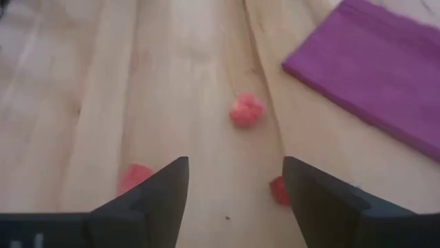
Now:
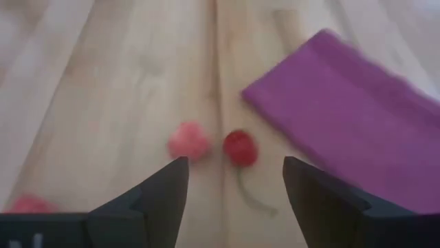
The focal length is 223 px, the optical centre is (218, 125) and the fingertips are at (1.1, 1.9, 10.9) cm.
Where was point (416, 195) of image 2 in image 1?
out of view
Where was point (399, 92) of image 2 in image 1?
[432, 40]
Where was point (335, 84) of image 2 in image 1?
[368, 44]
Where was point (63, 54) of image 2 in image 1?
[124, 57]
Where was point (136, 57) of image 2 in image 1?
[183, 49]
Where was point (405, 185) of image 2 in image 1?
out of view
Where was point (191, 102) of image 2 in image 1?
[239, 79]
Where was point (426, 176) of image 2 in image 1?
out of view
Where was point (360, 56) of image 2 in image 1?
[389, 13]
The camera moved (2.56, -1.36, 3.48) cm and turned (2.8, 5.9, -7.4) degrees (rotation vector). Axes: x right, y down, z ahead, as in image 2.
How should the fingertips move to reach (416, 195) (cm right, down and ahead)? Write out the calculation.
Same point in image 1: out of view, so can't triangulate
Estimated depth ≈ 14.5 cm
Right of the camera ≈ 13.1 cm
Down from the camera ≈ 4.6 cm
Offset = (right, down, depth) - fingertips = (13.1, 4.6, 14.5) - (1.1, 1.9, 10.9) = (12.0, 2.7, 3.6) cm
Between the fingers? no
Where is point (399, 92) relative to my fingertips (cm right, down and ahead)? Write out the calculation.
Same point in image 1: (432, 40)
Lens distortion: small
Corrected for the turn = (432, 40) rotated by (-2.8, -5.9, 7.4) degrees = (397, 83)
Shift in y = 83 - 92 = -9 px, too small to triangulate
Estimated depth ≈ 18.8 cm
Right of the camera ≈ 15.5 cm
Down from the camera ≈ -2.8 cm
Offset = (right, down, depth) - fingertips = (15.5, -2.8, 18.8) - (1.1, 1.9, 10.9) = (14.4, -4.7, 7.9) cm
Between the fingers? no
